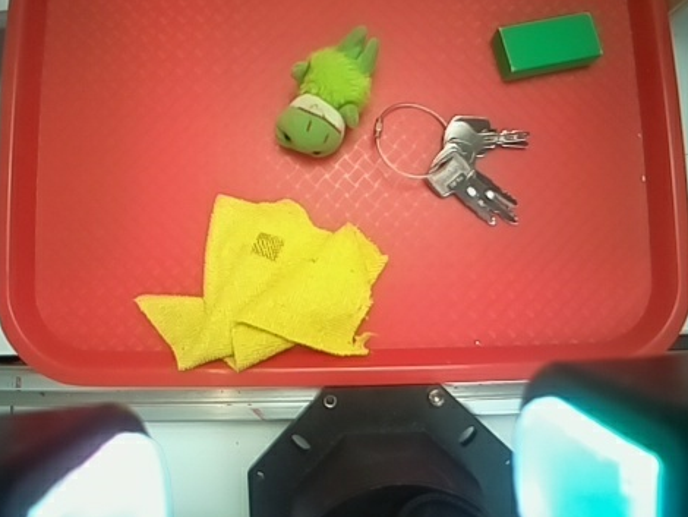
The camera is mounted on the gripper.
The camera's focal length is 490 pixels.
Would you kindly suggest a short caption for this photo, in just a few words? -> Assorted small items on a red tray
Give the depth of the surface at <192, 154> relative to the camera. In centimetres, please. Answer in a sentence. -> The z-distance from the camera to the surface at <192, 154> is 29.3 cm.
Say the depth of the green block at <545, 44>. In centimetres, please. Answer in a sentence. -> From the look of it, the green block at <545, 44> is 28.6 cm from the camera.
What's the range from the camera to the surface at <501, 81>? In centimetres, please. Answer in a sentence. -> The depth of the surface at <501, 81> is 29.8 cm.
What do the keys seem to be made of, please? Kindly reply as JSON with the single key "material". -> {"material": "metal"}
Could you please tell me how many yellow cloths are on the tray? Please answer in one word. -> One
